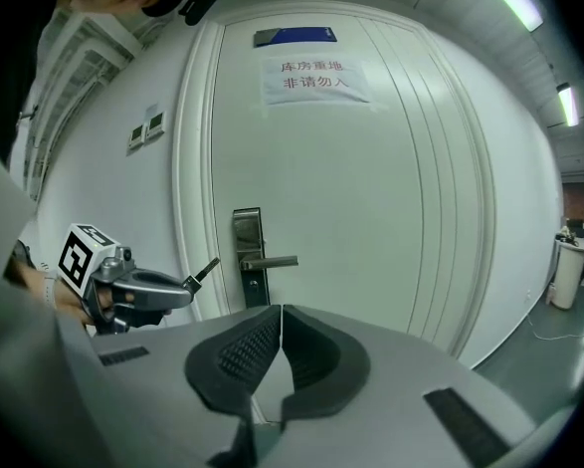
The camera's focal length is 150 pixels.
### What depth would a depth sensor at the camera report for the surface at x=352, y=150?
34.5 cm

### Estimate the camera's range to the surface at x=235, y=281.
39.1 cm

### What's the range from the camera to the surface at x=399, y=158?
33.9 cm

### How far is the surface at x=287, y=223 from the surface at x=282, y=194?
7.3 cm

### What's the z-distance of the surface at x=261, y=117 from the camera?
34.4 cm

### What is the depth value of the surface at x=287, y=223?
37.1 cm

